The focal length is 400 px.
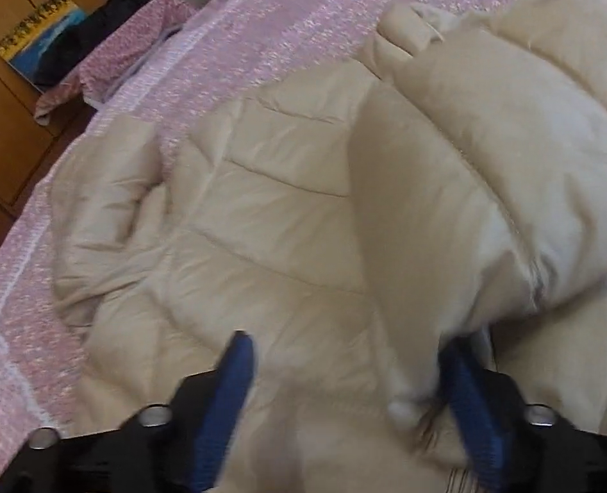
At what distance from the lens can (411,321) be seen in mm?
100

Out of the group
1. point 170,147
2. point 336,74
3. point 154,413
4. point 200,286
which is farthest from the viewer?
point 170,147

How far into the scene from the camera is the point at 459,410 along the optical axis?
0.279 ft

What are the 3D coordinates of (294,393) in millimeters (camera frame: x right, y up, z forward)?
(-4, -55, 141)

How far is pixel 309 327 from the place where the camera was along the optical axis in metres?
0.16

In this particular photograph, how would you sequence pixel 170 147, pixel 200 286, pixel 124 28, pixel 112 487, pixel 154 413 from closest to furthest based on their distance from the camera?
1. pixel 112 487
2. pixel 154 413
3. pixel 200 286
4. pixel 170 147
5. pixel 124 28

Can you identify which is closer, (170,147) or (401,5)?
(401,5)

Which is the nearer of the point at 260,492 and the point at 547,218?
the point at 547,218

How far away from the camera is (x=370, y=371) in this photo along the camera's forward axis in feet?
0.44

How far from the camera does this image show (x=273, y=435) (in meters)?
0.13

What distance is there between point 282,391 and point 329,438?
0.03m

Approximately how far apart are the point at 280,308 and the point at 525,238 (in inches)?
4.28

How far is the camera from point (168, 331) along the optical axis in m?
0.19

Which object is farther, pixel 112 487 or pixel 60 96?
pixel 60 96

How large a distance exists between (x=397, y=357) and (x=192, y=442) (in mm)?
59

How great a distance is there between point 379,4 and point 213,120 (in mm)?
242

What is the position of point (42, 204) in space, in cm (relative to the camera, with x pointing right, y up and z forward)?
(-40.7, 6.2, 51.5)

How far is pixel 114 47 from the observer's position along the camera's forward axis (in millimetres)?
1238

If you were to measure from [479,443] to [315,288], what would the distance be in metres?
0.10

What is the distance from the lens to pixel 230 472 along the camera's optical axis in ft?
0.44

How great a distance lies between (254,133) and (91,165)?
135mm

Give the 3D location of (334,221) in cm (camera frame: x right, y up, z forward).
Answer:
(1.4, 1.2, 18.5)

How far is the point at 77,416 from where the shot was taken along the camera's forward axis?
0.19 meters
